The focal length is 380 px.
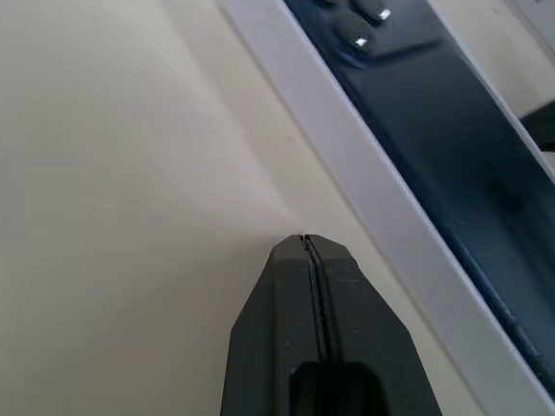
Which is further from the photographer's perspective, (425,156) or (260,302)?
(425,156)

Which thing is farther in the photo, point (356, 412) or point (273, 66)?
point (273, 66)

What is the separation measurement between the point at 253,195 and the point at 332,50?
4.7 centimetres

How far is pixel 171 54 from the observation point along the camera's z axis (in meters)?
0.113

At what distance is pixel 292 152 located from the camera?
115 millimetres

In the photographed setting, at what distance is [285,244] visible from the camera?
87 millimetres

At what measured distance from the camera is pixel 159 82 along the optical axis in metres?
0.108

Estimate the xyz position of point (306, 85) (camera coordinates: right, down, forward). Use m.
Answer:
(0.009, -0.036, 0.111)

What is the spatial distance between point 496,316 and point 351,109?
6.5 cm

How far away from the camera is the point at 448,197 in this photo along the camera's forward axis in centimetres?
10.2

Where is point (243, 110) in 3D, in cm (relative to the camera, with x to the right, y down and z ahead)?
(-1.0, -2.9, 11.3)

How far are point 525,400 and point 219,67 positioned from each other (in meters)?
0.123

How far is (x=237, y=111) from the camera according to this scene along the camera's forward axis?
4.42 inches

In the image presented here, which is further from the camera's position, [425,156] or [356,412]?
[425,156]

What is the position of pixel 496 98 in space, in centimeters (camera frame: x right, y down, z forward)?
(7.9, -4.0, 13.8)

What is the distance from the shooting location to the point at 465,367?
103mm

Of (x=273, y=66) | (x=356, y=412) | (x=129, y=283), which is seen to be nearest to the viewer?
(x=356, y=412)

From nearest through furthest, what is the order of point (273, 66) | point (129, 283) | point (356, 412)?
point (356, 412) → point (129, 283) → point (273, 66)

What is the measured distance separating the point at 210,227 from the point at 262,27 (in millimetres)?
63

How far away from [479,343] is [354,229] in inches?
1.75

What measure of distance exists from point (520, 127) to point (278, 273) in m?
0.118

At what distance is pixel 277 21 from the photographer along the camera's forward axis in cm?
10.9

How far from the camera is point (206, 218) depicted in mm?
99
